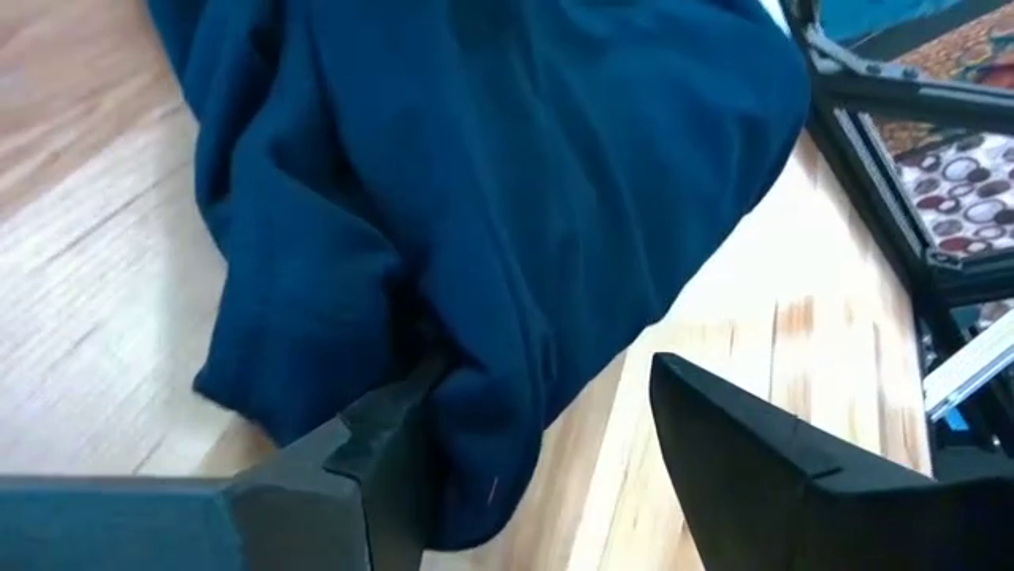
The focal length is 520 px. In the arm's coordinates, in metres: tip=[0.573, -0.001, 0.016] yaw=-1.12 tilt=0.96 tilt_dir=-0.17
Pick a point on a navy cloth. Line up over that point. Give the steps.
Navy cloth: at (544, 153)
Going straight down, the gripper lands at: (547, 382)
Offset right in the image ~ -0.006 m
Offset up in the image ~ 0.053 m
Image right, in the arm's axes = (cos(yaw), sin(yaw)) = (cos(-1.12), sin(-1.12)) = (0.436, -0.900)
Image up, in the arm's axes = (-sin(yaw), cos(yaw)) = (0.900, 0.436)
Move = offset right * image right + offset up * image up = -0.006 * (0.436, -0.900) + 0.053 * (0.900, 0.436) = (0.045, 0.029) m
Goal = tip + move = (0.573, -0.001) + (0.045, 0.029) = (0.618, 0.028) m
Length of the move = sqrt(0.045**2 + 0.029**2) = 0.054 m
Already lined up (within 0.02 m)? 0.054 >= 0.02, so no
